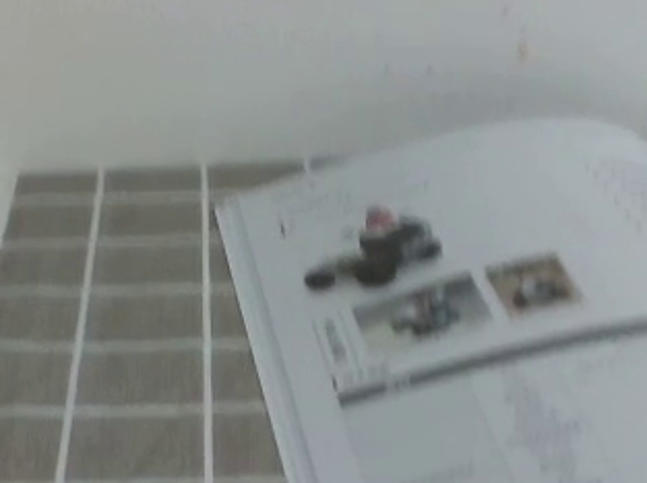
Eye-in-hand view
The depth of the point at [158, 207] is 56.8cm.
The point at [153, 207] has a depth from the camera of 56.8cm.
When the point at [11, 180] and the point at [199, 457] are compared by distance to the camera, the closer is the point at [199, 457].
Between the point at [534, 34] and the point at [335, 440], the object deeper in the scene is the point at [534, 34].
The direct distance between the point at [534, 34] and the point at [335, 440] works out to 24.6cm.
distance from the point at [11, 180] to the point at [199, 457] is roughly 22.9cm
In the real scene, the point at [153, 207] and the point at [158, 207] are separated by 0.2cm, point to point.
